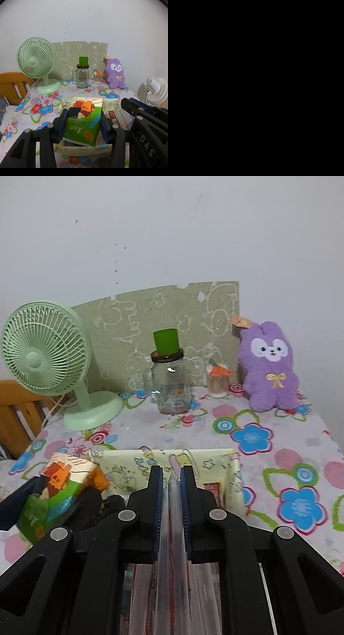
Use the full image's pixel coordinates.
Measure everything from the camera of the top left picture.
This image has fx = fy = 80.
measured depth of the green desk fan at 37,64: 12.2 in.
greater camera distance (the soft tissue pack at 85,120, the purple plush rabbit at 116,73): The purple plush rabbit.
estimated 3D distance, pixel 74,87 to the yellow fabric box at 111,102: 11.5 in.
